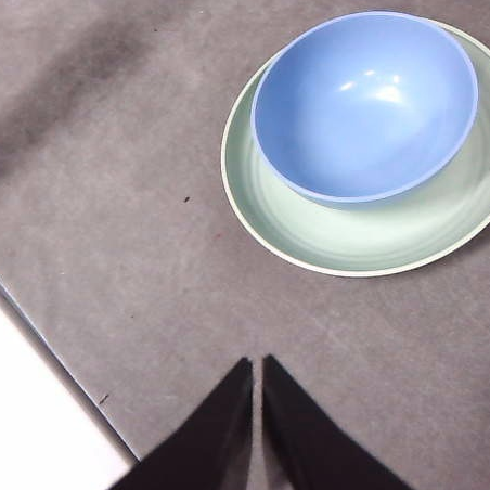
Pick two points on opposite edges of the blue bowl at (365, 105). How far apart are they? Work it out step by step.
Physical span ≈ 13.3 cm
Edges: (264, 156), (466, 55)
Apparent span = √((466 - 264)² + (156 - 55)²) = 226 px
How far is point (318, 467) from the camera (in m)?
0.07
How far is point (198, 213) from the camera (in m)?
0.38
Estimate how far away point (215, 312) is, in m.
0.34
